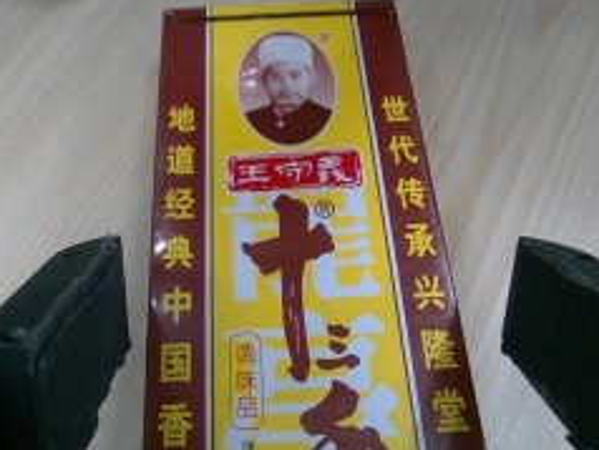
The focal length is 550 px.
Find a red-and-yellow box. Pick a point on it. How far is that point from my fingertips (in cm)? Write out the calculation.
Where the fingertips would meet: at (315, 272), depth ≈ 11.4 cm
Red-and-yellow box: at (315, 438), depth ≈ 9.2 cm
Forward = object depth - fingertip depth = 9.2 - 11.4 = -2.2 cm
Right of the fingertips ≈ -0.2 cm
Down from the fingertips ≈ 2.7 cm
Straight-line distance = √(forward² + right² + down²) = √((-2.2)² + (-0.2)² + 2.7²) = 3.5 cm
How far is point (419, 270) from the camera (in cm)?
10.5
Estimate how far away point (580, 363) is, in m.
0.077
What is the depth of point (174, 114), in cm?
12.2
